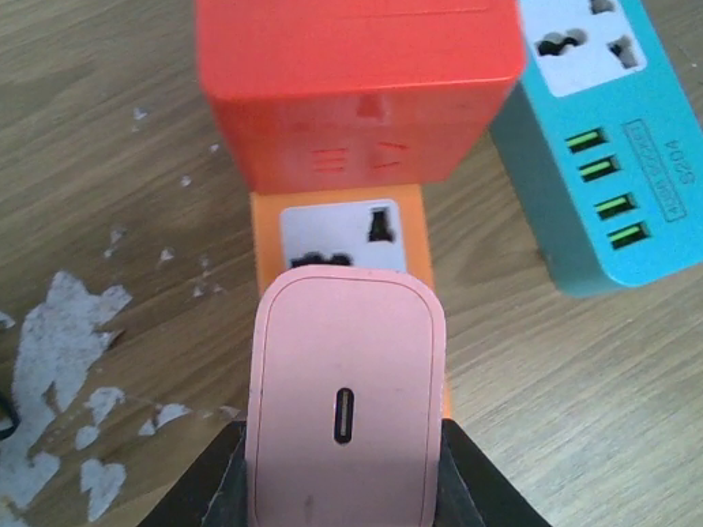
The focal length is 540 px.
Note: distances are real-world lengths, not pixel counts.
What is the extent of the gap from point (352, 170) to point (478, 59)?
0.05 metres

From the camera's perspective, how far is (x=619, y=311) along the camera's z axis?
0.19m

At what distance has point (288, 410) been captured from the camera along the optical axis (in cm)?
7.6

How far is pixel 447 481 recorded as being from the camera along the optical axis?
72 millimetres

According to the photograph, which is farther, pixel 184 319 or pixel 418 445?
pixel 184 319

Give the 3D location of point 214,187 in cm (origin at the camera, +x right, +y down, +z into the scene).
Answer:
(-4.6, -2.6, 18.0)

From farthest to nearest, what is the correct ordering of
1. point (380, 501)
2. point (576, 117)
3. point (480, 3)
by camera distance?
point (576, 117) > point (480, 3) > point (380, 501)

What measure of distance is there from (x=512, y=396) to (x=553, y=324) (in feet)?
0.09

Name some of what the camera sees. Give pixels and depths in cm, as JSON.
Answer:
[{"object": "orange power strip", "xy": [341, 233], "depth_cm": 15.0}, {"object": "red cube socket", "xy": [353, 53], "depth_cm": 9.4}, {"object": "teal strip", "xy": [613, 162], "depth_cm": 16.4}, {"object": "pink plug", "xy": [344, 435], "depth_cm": 7.7}]

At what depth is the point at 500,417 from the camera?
7.02 inches

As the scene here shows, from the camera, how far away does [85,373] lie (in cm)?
16.8

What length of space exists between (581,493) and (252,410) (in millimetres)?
146

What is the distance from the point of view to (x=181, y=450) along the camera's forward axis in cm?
16.7

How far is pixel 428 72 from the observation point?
0.10 meters

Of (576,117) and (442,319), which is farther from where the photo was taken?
(576,117)

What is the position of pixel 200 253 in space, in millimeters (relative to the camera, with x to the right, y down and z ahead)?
(-50, -3, 176)

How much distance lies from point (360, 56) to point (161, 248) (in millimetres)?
108

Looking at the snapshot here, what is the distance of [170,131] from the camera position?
18.1 cm
